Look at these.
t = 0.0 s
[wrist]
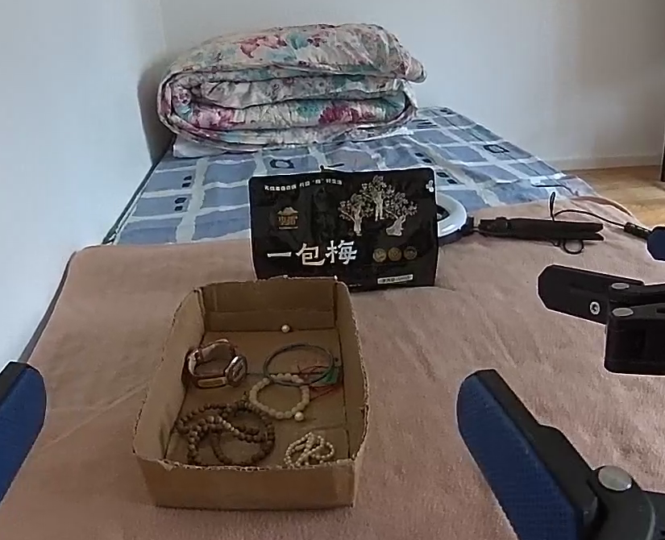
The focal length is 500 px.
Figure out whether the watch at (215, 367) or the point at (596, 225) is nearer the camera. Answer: the watch at (215, 367)
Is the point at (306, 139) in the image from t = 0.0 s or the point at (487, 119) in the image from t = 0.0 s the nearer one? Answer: the point at (306, 139) in the image from t = 0.0 s
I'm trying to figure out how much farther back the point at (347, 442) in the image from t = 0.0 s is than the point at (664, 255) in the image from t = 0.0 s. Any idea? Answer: approx. 16.5 centimeters
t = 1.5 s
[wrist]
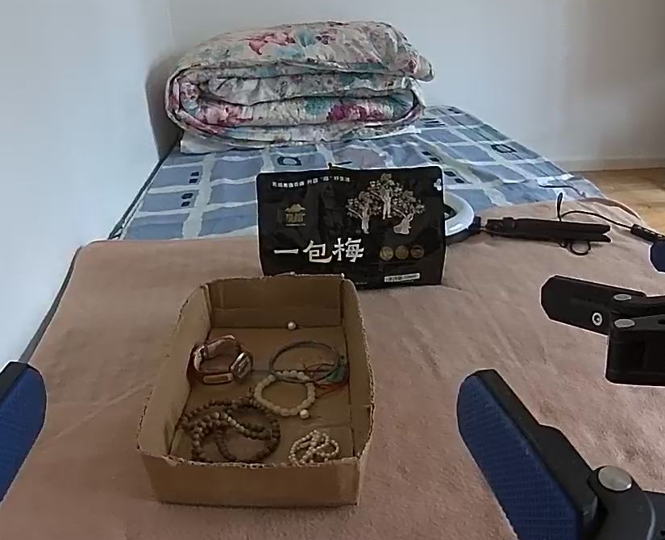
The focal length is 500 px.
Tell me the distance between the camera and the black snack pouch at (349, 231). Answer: approx. 62.1 centimeters
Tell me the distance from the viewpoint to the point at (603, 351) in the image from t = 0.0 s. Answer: approx. 49.5 centimeters
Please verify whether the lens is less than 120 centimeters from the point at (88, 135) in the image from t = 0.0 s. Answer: yes
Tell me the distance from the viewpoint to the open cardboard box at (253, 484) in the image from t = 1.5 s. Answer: approx. 32.7 centimeters
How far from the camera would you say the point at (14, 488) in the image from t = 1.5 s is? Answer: approx. 33.5 centimeters
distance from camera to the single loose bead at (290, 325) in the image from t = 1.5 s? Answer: approx. 55.8 centimeters
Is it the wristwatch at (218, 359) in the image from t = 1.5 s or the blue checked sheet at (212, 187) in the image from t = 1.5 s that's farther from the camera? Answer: the blue checked sheet
